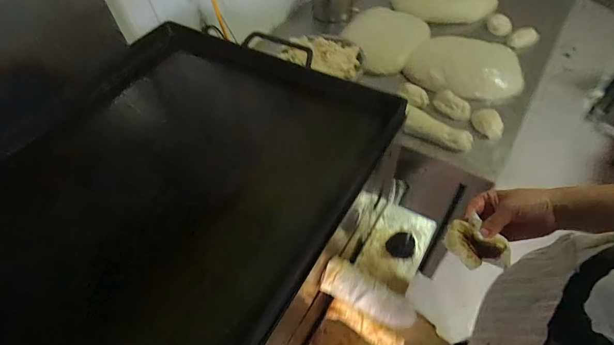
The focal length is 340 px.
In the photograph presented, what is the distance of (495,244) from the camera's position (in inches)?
17.55

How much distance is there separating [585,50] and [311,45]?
829 millimetres

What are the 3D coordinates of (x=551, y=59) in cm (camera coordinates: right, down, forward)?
(71.9, -33.2, 99.3)

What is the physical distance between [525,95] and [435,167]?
0.331 metres

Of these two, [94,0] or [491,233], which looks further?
[94,0]

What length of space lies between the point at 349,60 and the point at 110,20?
21.64 inches

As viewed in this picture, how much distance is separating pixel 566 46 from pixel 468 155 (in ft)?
1.614

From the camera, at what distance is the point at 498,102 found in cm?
90.9

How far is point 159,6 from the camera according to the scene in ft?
3.048

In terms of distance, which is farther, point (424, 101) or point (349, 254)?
point (424, 101)

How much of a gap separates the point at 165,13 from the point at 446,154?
858 mm

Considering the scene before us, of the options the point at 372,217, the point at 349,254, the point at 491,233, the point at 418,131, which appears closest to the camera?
the point at 491,233

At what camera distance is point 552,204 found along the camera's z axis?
0.427 metres

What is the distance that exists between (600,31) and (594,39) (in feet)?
0.101

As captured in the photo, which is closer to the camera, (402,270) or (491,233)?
(491,233)

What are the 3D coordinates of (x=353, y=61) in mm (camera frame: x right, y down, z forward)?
(124, -296, 903)

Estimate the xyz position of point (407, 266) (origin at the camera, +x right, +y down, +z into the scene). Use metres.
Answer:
(0.195, 0.182, 0.655)

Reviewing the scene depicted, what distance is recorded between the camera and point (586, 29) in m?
1.005

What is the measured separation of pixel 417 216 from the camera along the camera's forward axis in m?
0.704

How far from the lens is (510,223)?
17.46 inches

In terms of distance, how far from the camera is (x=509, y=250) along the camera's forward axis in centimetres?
44.2

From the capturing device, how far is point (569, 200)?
1.381 ft

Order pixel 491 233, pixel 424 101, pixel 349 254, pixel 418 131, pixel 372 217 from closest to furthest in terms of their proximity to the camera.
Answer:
pixel 491 233, pixel 349 254, pixel 372 217, pixel 418 131, pixel 424 101
